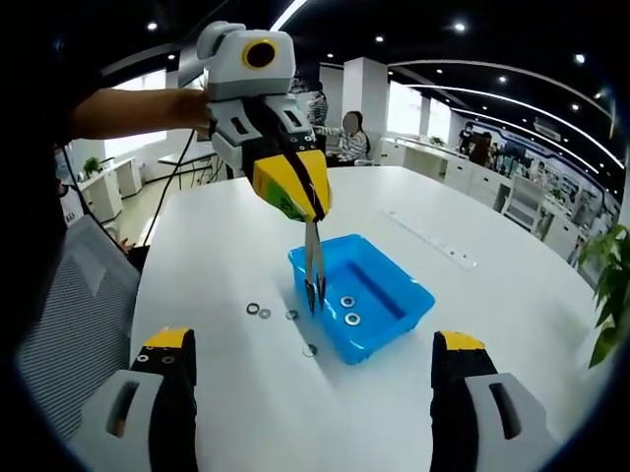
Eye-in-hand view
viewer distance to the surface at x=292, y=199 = 116 mm
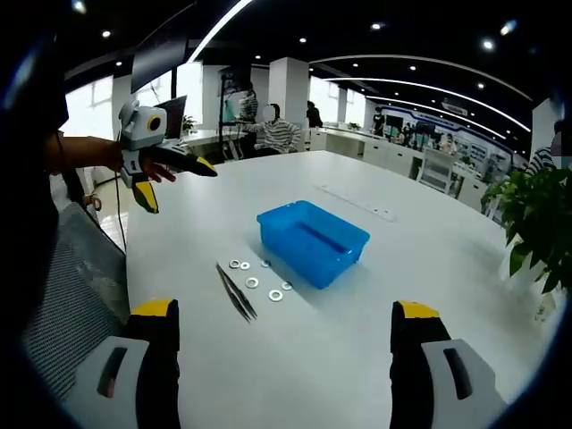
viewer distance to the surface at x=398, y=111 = 4948 mm
